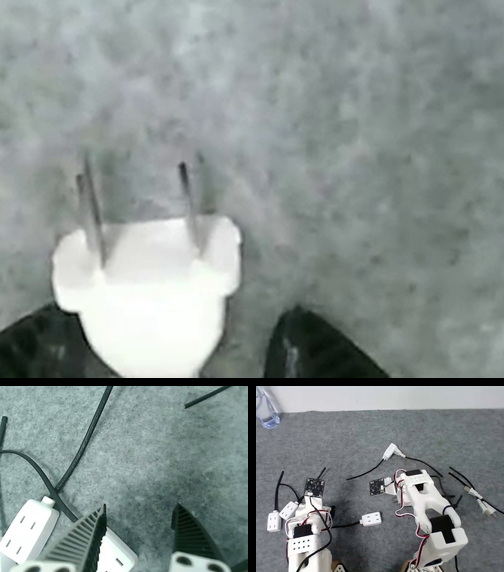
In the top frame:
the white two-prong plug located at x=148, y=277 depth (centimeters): 10.2
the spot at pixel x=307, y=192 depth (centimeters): 10.9
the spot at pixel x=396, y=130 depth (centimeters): 10.7
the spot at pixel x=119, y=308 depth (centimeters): 10.2
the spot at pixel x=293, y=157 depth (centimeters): 10.7
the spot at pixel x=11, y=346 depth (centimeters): 10.4
